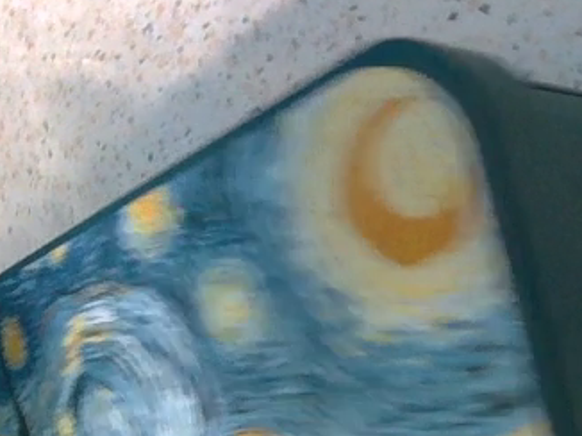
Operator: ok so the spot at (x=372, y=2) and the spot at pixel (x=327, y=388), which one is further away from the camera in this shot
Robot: spot at (x=372, y=2)
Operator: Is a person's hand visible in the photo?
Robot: no
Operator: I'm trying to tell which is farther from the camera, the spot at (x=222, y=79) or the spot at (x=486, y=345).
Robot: spot at (x=222, y=79)
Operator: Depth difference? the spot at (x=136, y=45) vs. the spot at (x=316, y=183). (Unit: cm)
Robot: 16.8
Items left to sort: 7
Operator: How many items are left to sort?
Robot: 7 items
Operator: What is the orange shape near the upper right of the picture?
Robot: a painted crescent moon
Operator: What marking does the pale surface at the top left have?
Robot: small brown and grey speckles
